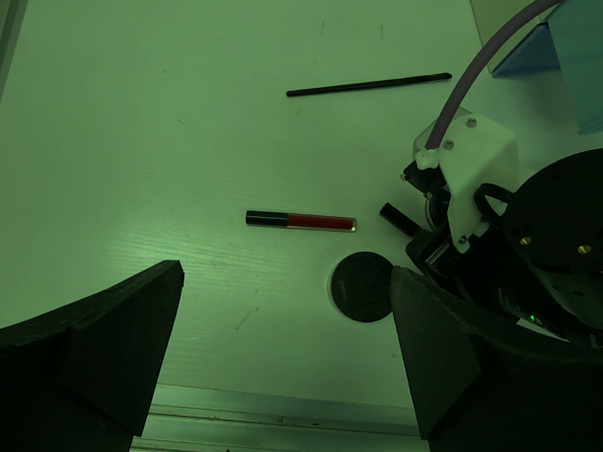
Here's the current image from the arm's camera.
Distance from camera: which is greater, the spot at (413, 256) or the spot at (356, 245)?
The spot at (356, 245), by depth.
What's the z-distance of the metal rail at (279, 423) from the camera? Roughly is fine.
It's about 35 centimeters away.
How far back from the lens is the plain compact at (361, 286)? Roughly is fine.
Close to 34 centimeters.
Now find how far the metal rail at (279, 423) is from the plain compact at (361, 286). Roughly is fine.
Looks like 14 centimeters.
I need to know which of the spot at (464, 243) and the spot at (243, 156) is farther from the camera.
The spot at (243, 156) sits farther back.
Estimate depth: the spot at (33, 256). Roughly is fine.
That's 35 centimeters.
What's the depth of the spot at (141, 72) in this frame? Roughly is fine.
Depth: 39 centimeters.
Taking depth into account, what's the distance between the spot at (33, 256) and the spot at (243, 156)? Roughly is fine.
It comes to 21 centimeters.
